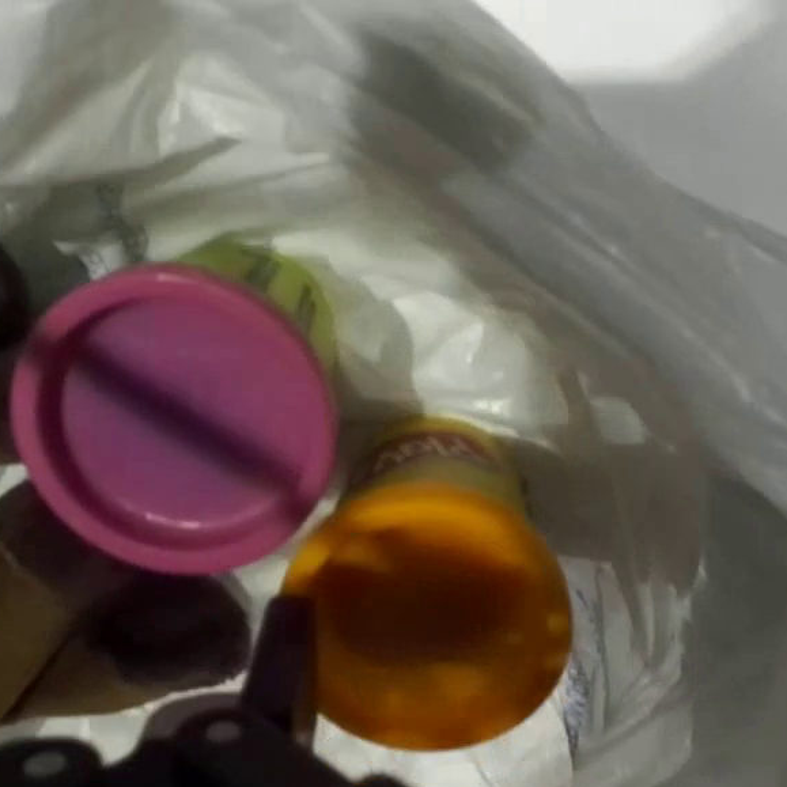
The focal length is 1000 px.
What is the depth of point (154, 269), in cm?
14.8
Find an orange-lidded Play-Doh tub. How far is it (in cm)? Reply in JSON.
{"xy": [430, 619], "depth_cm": 17.0}
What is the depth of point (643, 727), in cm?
22.7
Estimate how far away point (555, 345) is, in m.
0.186
